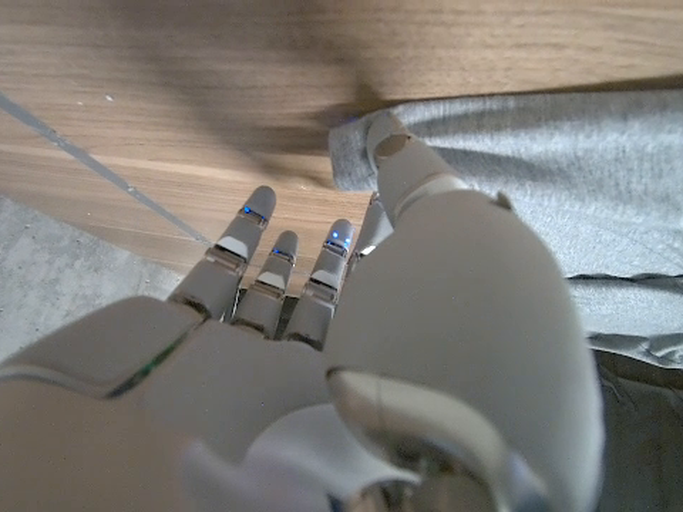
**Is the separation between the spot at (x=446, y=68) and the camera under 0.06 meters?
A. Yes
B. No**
B. No

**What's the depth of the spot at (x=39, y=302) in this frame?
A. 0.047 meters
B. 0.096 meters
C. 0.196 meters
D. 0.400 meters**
D. 0.400 meters

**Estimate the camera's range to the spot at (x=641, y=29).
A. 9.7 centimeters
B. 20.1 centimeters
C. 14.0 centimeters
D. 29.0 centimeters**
A. 9.7 centimeters

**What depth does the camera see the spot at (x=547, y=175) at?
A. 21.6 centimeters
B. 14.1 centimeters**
B. 14.1 centimeters

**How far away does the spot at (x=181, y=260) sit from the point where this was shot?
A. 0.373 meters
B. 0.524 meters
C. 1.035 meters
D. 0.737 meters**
B. 0.524 meters

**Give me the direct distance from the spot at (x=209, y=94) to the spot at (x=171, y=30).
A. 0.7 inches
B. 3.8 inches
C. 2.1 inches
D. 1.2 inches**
D. 1.2 inches

